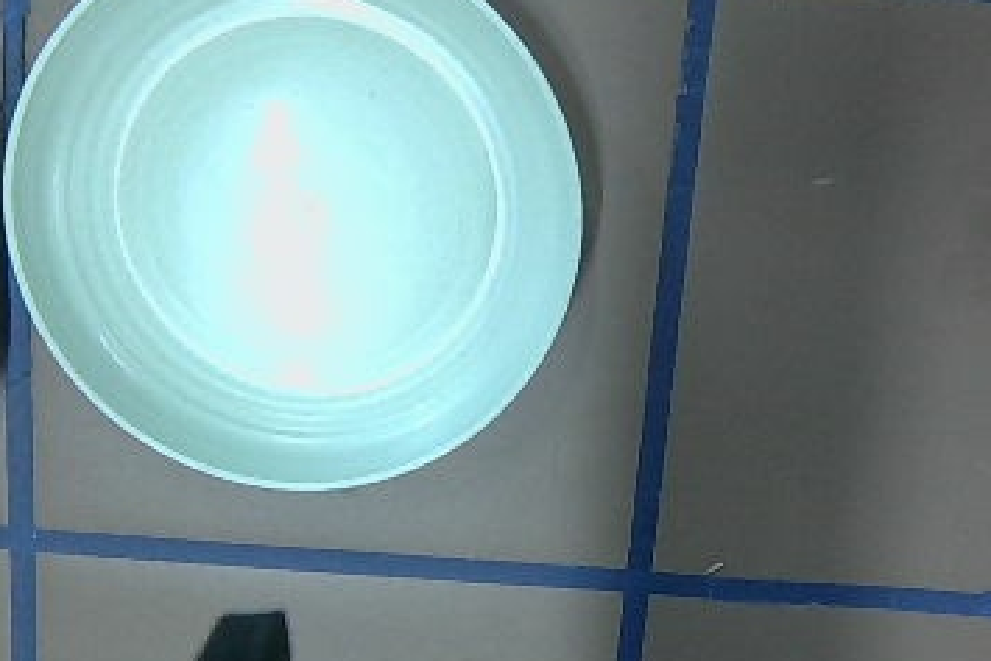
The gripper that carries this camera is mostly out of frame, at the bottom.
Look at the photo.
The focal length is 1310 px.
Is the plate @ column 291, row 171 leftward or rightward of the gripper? left
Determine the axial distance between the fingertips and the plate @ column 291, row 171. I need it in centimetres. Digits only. 31.2
